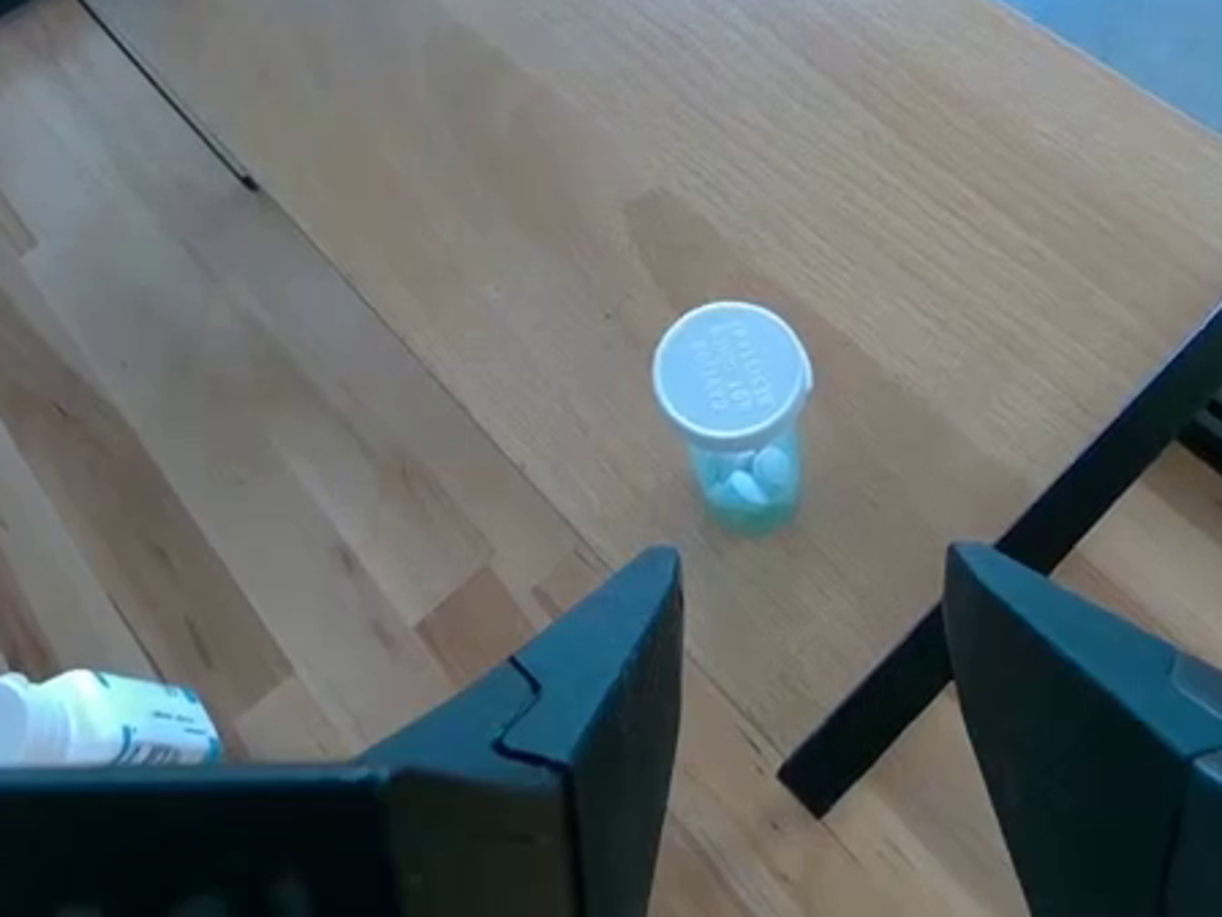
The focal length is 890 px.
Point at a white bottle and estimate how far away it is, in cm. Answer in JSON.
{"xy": [61, 722], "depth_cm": 27.2}
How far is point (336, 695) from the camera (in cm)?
34.2
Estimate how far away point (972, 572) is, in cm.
9.7
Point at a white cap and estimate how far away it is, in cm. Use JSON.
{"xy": [733, 371], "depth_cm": 15.3}
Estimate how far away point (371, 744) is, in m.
0.33
